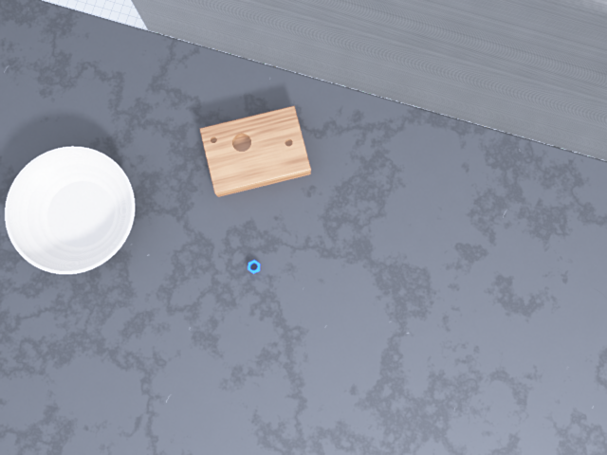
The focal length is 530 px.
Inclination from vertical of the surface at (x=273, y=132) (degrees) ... 90
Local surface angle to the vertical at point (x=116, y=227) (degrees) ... 55
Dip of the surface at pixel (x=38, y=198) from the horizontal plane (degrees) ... 36
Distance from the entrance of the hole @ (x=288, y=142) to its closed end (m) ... 0.004
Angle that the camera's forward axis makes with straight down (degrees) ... 8
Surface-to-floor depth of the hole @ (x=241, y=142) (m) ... 0.008
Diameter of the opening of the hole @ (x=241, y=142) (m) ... 0.016
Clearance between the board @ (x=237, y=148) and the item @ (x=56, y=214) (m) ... 0.065
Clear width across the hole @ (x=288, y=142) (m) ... 0.007
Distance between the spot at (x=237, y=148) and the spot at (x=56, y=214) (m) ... 0.165
